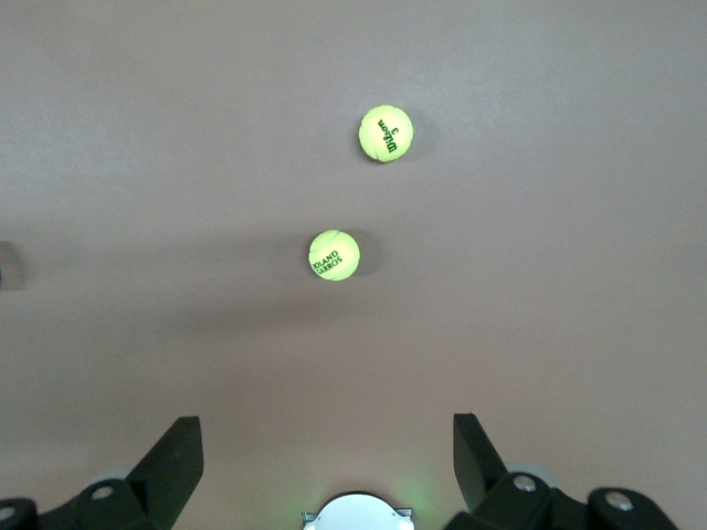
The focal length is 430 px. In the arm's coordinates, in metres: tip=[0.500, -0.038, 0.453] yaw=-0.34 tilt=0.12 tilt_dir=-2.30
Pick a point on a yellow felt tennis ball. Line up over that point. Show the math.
Yellow felt tennis ball: at (334, 255)
Where the gripper would land: (360, 235)
Error right in the picture ≈ -0.032 m
Error up in the picture ≈ -0.017 m
Picture right, in the arm's axes = (cos(yaw), sin(yaw)) = (cos(-0.34), sin(-0.34)) = (0.943, -0.333)
Picture up, in the arm's axes = (-sin(yaw), cos(yaw)) = (0.333, 0.943)
Move = error right * picture right + error up * picture up = -0.032 * (0.943, -0.333) + (-0.017) * (0.333, 0.943) = (-0.036, -0.005) m
Target = tip + move = (0.500, -0.038) + (-0.036, -0.005) = (0.464, -0.043) m
Distance to move = sqrt((-0.036)^2 + (-0.005)^2) = 0.036 m
Lined up already (within 0.02 m)? 0.036 >= 0.02, so no
